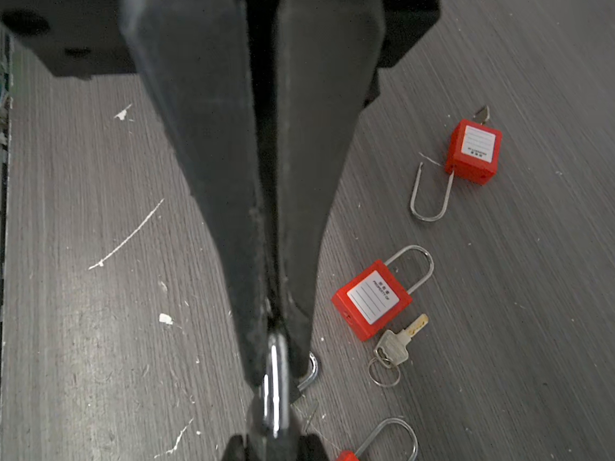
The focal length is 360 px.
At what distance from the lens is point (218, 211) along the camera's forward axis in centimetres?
7.1

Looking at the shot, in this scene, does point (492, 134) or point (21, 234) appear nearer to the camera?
point (21, 234)

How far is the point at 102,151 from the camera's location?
0.31m

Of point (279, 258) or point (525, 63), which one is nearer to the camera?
point (279, 258)

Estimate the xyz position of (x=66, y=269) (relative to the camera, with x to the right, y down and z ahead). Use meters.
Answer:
(-0.191, 0.029, 0.266)

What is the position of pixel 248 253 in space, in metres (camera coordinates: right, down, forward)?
(-0.013, 0.005, 0.075)

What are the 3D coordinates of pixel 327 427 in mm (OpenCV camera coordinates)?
(13, 129, 249)

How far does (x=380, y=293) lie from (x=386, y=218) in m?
0.07

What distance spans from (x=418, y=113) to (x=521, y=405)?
25.6 cm

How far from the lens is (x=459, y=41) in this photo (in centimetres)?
43.0

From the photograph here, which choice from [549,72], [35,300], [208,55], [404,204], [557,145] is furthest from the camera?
[549,72]

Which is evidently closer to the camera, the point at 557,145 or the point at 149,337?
the point at 149,337

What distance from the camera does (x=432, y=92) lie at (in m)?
0.39

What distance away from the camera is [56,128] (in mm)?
315

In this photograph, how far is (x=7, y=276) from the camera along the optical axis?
25.8 cm

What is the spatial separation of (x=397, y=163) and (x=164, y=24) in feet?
1.02

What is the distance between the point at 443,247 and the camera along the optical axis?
1.052ft

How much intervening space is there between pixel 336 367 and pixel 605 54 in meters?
0.46

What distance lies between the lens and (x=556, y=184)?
365 millimetres

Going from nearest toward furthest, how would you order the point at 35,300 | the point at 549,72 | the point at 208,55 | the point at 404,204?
the point at 208,55 < the point at 35,300 < the point at 404,204 < the point at 549,72

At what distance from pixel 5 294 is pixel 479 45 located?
51.3 cm

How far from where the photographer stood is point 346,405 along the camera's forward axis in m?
0.26

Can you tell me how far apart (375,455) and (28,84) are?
1.409 feet
